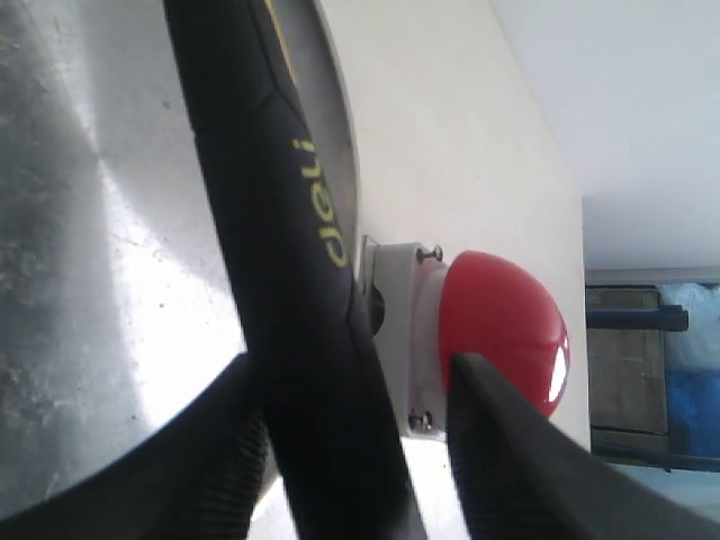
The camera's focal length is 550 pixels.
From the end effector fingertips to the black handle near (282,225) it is 0.049 metres.
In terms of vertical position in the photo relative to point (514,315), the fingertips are further down.
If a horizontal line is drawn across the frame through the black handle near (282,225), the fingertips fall below it.
